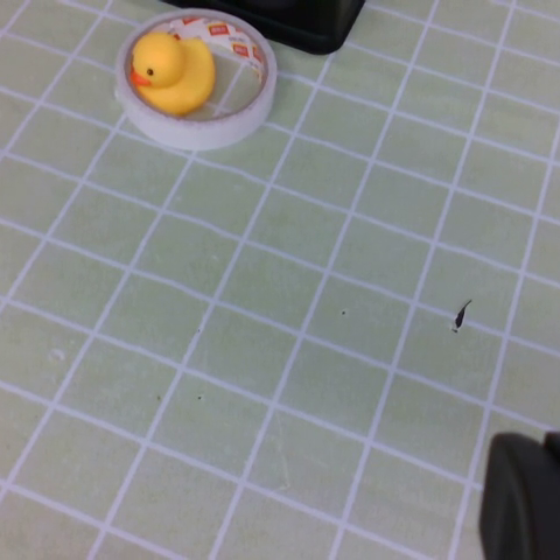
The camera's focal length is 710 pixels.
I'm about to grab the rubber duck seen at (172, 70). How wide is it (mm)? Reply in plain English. Width-wise, the rubber duck seen at (172, 70) comes in at 50 millimeters.
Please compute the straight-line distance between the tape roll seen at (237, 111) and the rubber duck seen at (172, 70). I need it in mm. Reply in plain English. Between the tape roll seen at (237, 111) and the rubber duck seen at (172, 70), the distance is 42 millimeters.
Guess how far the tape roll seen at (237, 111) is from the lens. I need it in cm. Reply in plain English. The estimated depth of the tape roll seen at (237, 111) from the camera is 40.0 centimeters.
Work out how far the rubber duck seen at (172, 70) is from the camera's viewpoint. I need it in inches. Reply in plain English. The rubber duck seen at (172, 70) has a depth from the camera of 15.4 inches.
